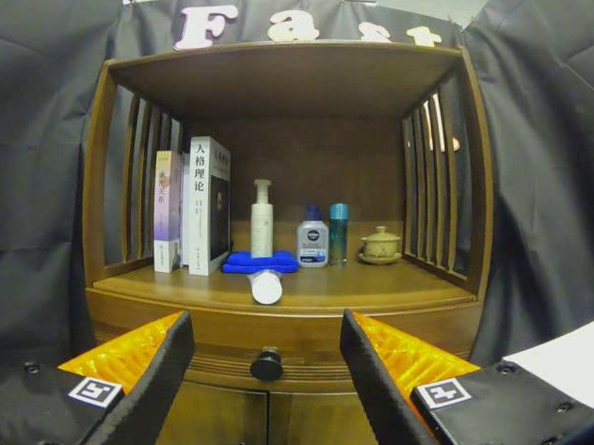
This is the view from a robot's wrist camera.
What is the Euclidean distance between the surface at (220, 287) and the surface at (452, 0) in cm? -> Approx. 245.4cm
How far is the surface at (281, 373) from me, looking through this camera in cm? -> Approx. 32.1cm
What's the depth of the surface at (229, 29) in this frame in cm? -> Approx. 113.1cm
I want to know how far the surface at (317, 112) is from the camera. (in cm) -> Approx. 64.6cm
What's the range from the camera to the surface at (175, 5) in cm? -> Approx. 108.1cm
